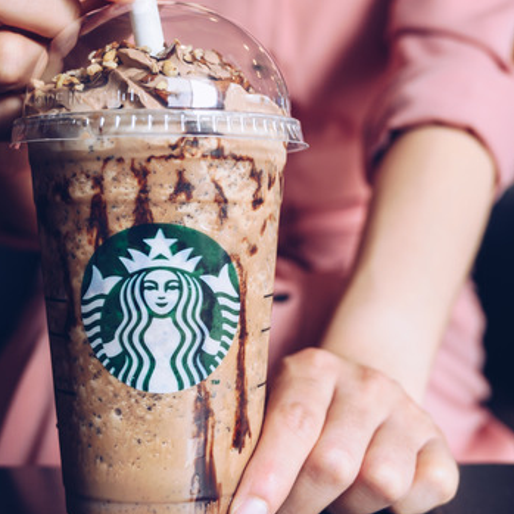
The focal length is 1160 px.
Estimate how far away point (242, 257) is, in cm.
40.5
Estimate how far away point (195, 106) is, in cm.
39.8
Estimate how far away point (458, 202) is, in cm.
60.0
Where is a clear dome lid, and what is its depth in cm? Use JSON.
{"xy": [161, 78], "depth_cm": 40.1}
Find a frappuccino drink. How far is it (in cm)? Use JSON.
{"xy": [156, 274], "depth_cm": 38.8}
